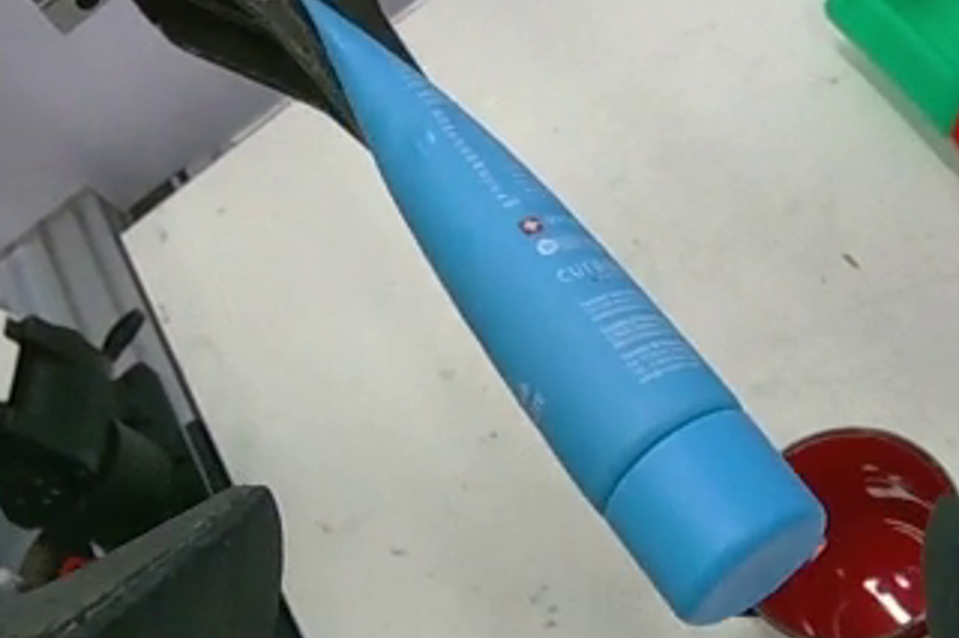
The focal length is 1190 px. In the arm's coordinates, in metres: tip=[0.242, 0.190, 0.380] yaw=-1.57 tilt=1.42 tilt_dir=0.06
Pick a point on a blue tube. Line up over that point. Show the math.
Blue tube: pixel (690, 483)
Spot straight below the gripper: (677, 610)
Gap right in the picture ~ 0.005 m
Gap up in the picture ~ 0.017 m
Picture right, in the arm's axes = (cos(yaw), sin(yaw)) = (cos(-1.57), sin(-1.57)) = (0.001, -1.000)
Picture up, in the arm's axes = (-sin(yaw), cos(yaw)) = (1.000, 0.001)
Move = gap right * picture right + gap up * picture up = 0.005 * (0.001, -1.000) + 0.017 * (1.000, 0.001) = (0.017, -0.005) m
New position = tip + move = (0.242, 0.190) + (0.017, -0.005) = (0.259, 0.185) m
Length of the move = sqrt(0.017**2 + (-0.005)**2) = 0.018 m
Lined up before the move (within 0.02 m)? 0.018 < 0.02, so yes
